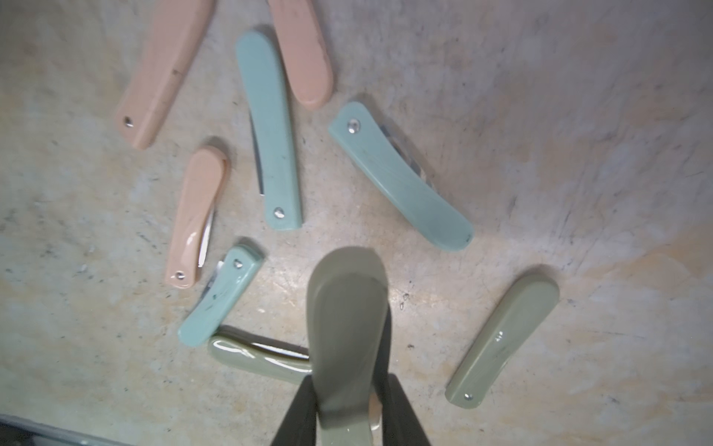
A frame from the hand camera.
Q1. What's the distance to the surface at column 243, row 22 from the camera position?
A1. Roughly 13.2 cm from the viewpoint.

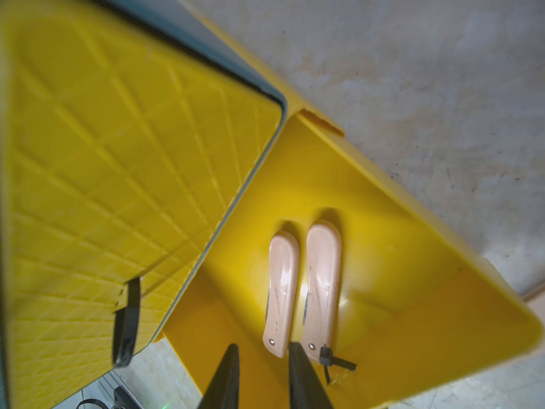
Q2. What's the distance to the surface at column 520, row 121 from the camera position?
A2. Roughly 10.9 cm from the viewpoint.

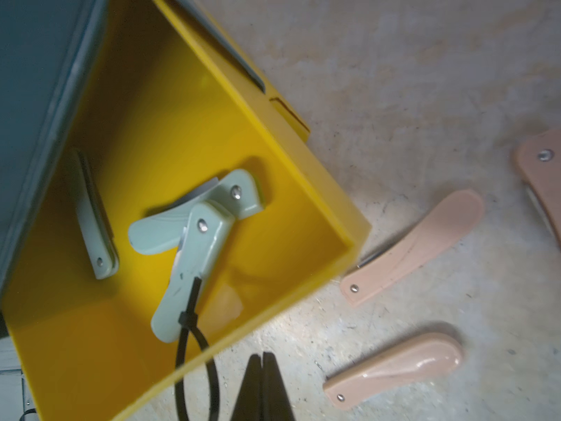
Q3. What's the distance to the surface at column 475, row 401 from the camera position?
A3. Roughly 15.4 cm from the viewpoint.

